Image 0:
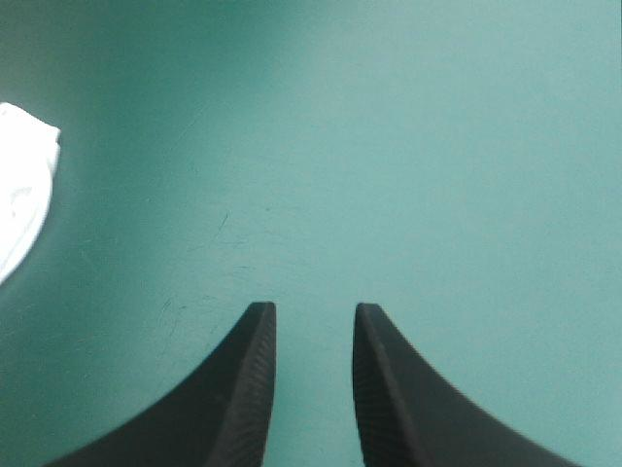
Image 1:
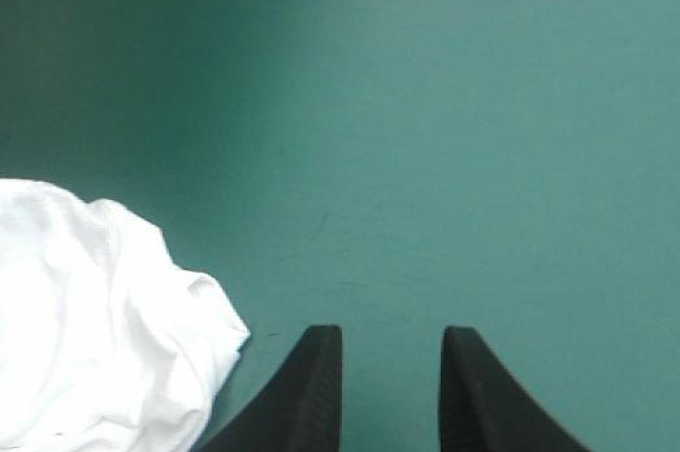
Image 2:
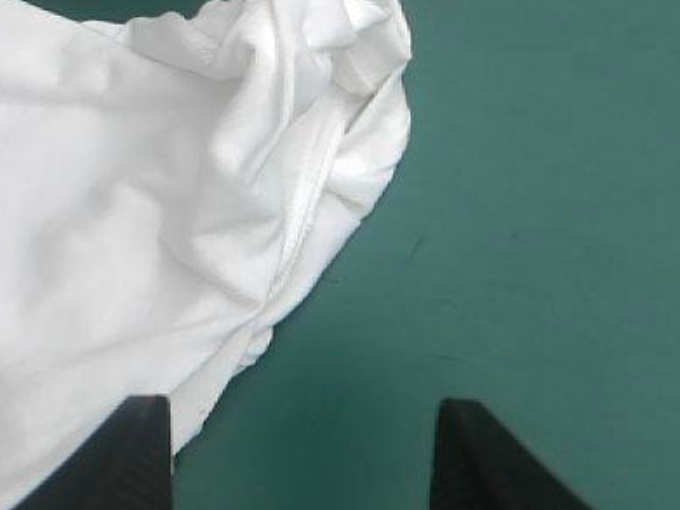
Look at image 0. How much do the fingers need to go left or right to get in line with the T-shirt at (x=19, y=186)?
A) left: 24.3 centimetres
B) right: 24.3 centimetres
A
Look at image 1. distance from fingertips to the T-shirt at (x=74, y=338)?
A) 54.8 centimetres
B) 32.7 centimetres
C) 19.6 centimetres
B
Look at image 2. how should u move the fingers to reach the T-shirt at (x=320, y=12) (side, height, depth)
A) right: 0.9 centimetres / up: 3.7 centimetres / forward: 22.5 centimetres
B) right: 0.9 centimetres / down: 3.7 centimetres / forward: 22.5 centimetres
A
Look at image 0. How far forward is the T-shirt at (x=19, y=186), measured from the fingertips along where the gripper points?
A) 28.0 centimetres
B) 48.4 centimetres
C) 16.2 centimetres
A
